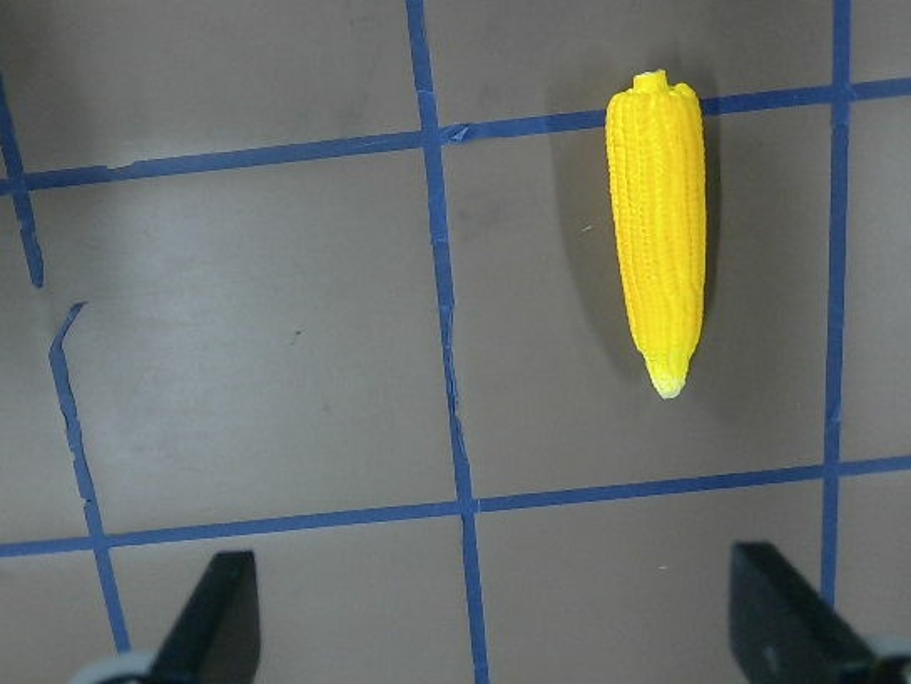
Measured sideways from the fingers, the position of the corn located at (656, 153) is 103 millimetres to the right.
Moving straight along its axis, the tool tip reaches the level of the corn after 259 millimetres.
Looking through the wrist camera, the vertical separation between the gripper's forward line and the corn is 101 millimetres up.
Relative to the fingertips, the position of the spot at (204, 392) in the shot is higher.
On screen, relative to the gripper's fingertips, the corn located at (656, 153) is higher.
